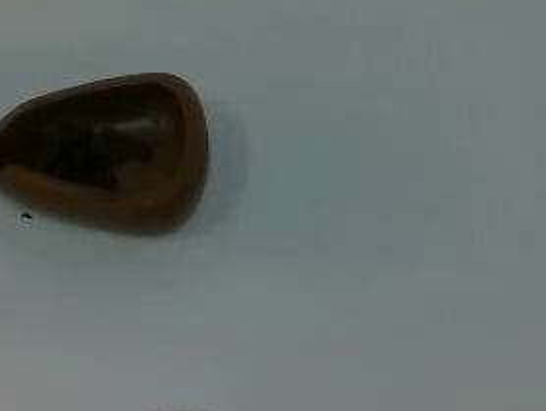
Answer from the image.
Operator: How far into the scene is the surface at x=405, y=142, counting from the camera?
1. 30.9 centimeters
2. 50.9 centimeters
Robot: 2
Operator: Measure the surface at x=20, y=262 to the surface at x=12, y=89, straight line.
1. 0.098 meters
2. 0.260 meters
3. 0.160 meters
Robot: 1
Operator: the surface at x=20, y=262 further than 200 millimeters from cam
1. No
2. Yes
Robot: 2
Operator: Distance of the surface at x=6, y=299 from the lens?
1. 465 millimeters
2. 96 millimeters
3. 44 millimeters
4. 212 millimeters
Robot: 1
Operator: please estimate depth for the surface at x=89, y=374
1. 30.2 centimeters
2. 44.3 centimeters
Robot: 2
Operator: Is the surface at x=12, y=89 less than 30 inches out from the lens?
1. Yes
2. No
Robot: 1
